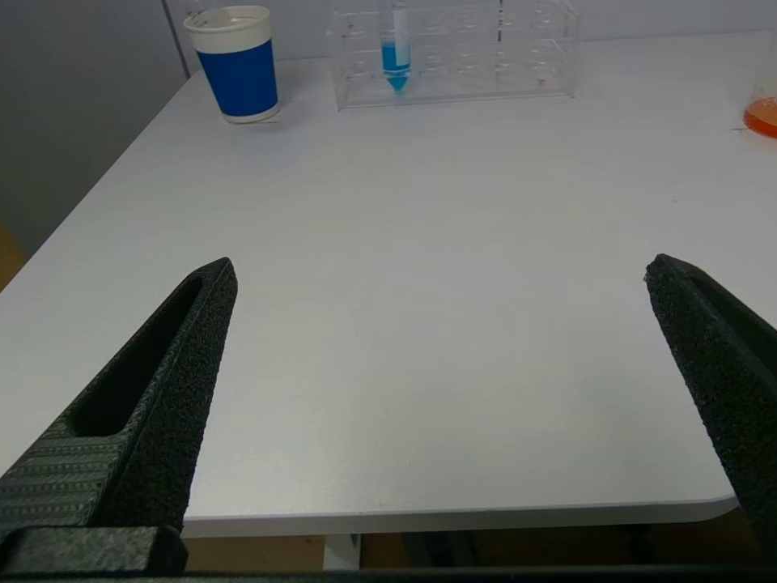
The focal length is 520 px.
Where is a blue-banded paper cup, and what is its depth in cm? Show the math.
Pixel: (230, 31)
Opposite edges: (203, 68), (273, 61)
Size in pixels = √((273 − 203)² + (68 − 61)²) = 70 px
Actual size ≈ 6.5 cm
Distance = focal length × actual size / size in pixels = 520 × 6.5 / 70 = 48.3 cm
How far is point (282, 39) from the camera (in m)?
0.67
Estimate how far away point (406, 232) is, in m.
0.36
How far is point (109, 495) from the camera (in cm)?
6.6
